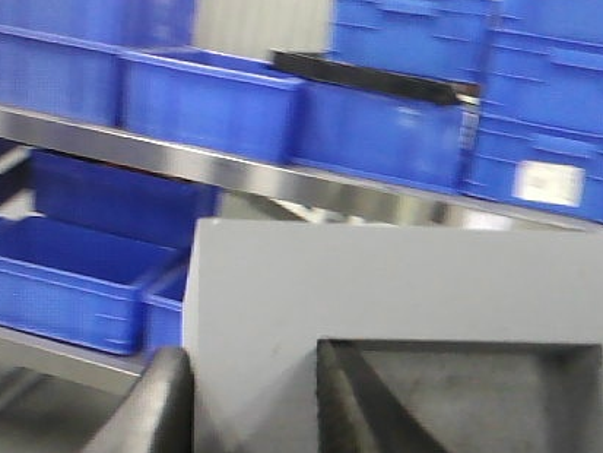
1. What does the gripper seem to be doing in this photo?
Holding or grasping a gray object
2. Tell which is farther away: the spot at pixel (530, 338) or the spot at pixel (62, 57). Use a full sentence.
Comparing the spot at pixel (62, 57) and the spot at pixel (530, 338), the more distant object is the spot at pixel (62, 57).
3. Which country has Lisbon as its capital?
Portugal
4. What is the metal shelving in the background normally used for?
It is used for storing things and keeping them organized.
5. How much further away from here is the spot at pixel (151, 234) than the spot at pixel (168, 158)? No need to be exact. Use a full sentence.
With the spot at pixel (168, 158) set to zero depth, the spot at pixel (151, 234) sits at 50 cm.
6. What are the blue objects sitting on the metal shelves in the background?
Plastic storage bins
